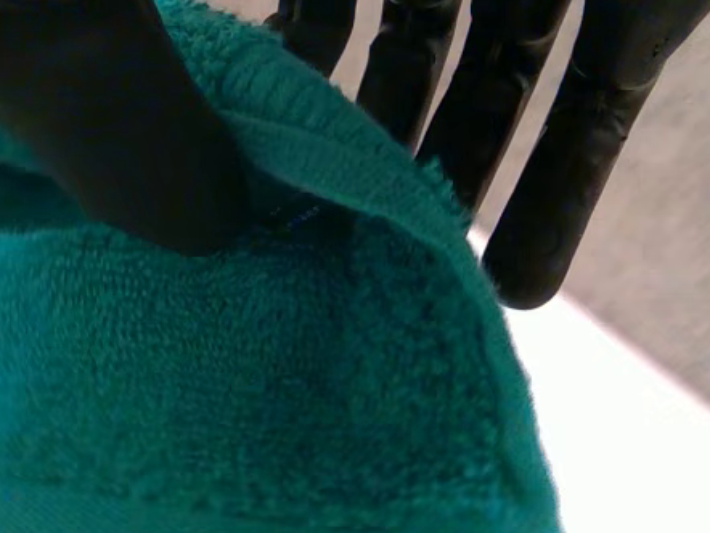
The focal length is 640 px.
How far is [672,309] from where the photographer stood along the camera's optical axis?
0.619 metres

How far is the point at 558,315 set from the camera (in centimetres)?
60.2

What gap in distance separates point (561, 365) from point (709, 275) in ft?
0.652

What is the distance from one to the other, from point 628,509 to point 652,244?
306 mm

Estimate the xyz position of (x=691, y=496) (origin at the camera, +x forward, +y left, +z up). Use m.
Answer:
(0.444, -0.235, -0.161)

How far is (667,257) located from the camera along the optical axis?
2.002 feet

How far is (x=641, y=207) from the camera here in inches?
24.05

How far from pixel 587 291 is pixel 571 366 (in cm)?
15.4

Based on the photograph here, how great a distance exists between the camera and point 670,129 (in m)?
0.586

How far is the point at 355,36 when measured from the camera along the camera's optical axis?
70.2 centimetres

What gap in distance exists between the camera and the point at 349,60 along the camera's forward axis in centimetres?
71.1

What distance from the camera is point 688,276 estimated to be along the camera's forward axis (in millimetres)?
606

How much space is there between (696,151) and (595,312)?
6.95 inches

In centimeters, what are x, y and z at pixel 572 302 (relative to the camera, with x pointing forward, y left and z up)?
(65.4, -22.2, -3.7)

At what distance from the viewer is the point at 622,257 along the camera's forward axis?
0.629 metres

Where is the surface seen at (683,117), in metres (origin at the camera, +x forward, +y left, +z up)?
(0.580, -0.293, 0.133)
